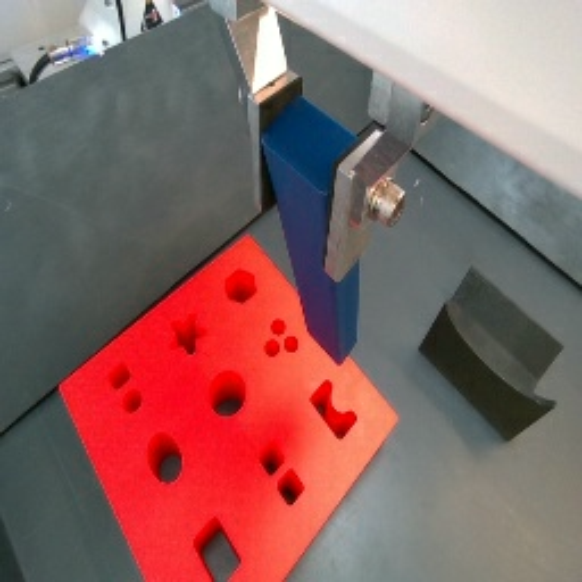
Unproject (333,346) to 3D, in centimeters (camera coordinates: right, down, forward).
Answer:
(3.2, 2.6, 23.0)

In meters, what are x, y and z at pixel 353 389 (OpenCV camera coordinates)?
(0.067, 0.070, 0.347)

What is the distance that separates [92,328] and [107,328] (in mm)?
16

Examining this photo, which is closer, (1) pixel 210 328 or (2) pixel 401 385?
(1) pixel 210 328

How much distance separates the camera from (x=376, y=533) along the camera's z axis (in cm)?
33.7

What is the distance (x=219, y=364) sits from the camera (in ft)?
1.15

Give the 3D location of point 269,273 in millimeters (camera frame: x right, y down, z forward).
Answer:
(-17, -16, 400)

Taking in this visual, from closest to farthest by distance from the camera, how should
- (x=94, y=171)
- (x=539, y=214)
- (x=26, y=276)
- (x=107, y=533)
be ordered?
1. (x=107, y=533)
2. (x=26, y=276)
3. (x=94, y=171)
4. (x=539, y=214)

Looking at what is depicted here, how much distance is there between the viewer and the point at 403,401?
15.66 inches

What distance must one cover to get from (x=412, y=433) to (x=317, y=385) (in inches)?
4.77

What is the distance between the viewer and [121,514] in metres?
0.29

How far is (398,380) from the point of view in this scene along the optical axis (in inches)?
16.06

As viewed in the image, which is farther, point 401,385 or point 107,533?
point 401,385

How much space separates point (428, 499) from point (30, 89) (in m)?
0.49

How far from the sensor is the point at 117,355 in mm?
348

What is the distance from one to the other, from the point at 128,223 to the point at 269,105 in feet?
1.05

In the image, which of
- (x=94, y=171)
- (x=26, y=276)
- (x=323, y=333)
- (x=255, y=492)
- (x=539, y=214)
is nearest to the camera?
(x=323, y=333)

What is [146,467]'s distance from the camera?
0.30 metres

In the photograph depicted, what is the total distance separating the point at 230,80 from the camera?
449 mm

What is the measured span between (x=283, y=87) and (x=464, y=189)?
0.50m

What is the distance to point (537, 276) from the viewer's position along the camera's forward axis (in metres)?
0.49

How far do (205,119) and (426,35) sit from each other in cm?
41.6

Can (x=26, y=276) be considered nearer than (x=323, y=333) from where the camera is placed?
No
